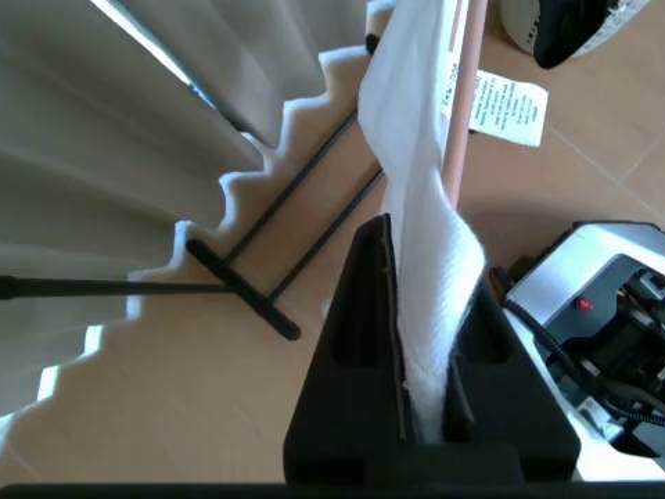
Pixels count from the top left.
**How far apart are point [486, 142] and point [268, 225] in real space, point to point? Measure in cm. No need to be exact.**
63 centimetres

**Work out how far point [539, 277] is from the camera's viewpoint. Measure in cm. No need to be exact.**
88 centimetres

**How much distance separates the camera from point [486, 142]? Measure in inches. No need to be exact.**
46 inches

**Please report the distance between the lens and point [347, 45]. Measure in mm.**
1199 millimetres

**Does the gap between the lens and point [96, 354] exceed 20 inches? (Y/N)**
Y

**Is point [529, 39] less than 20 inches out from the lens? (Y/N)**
N

